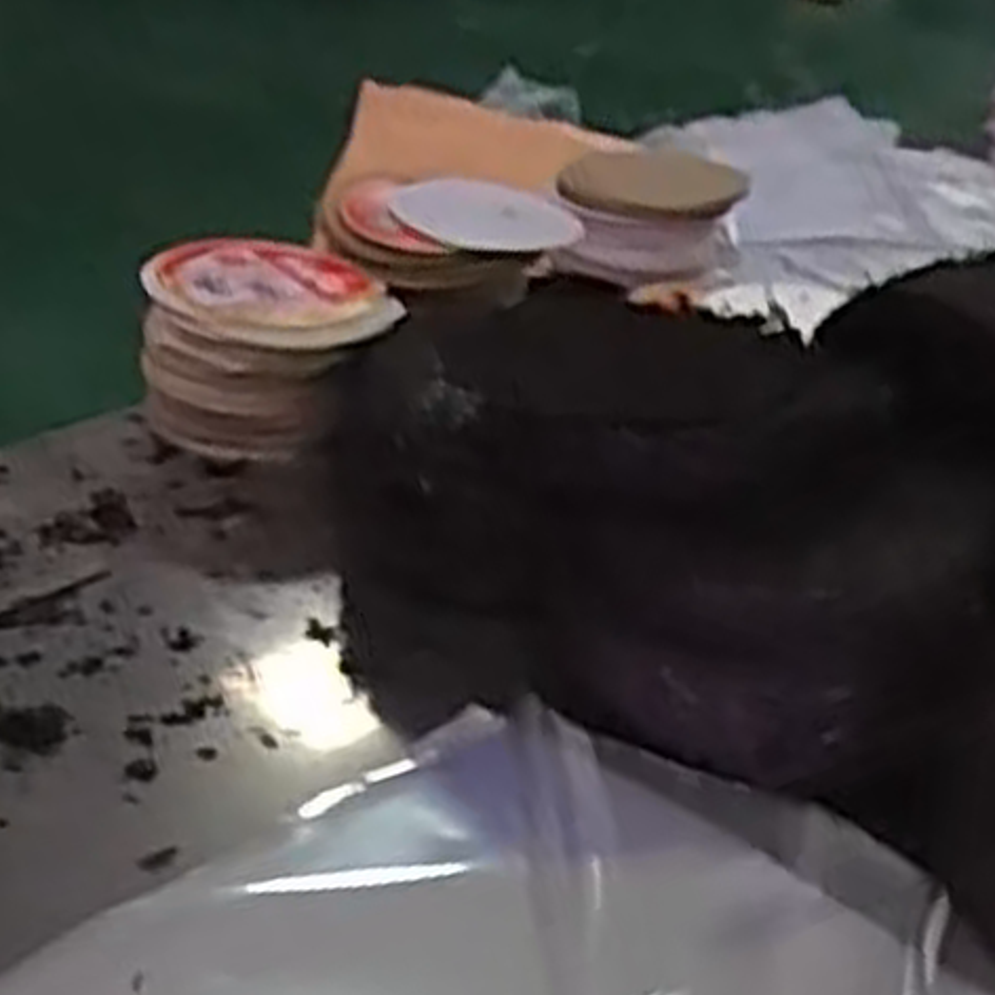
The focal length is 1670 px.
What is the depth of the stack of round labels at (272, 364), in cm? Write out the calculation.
Edges: (142, 320), (403, 319)
Real size: about 17.6 cm
Apparent size = sqrt((403 - 142)^2 + (320 - 319)^2) = 261 px
Distance = focal length * real size / apparent size = 1670 * 17.6 / 261 = 112.6 cm
